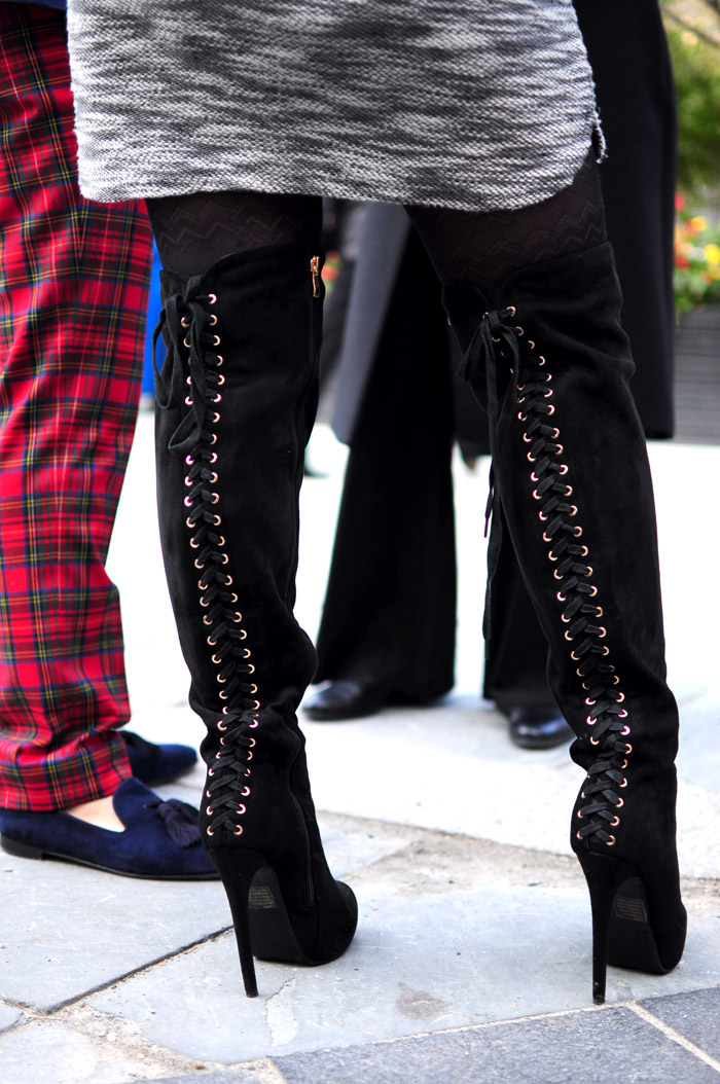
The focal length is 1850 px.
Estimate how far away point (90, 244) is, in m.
1.87
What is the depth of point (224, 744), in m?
1.55
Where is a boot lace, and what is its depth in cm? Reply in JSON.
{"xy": [209, 542], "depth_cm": 151.4}
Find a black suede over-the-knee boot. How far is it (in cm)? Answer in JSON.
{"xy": [585, 575], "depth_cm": 151.4}
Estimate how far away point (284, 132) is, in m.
1.47
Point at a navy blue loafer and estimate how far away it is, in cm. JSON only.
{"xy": [157, 760], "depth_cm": 215.6}
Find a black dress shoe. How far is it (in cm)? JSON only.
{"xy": [345, 701], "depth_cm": 244.8}
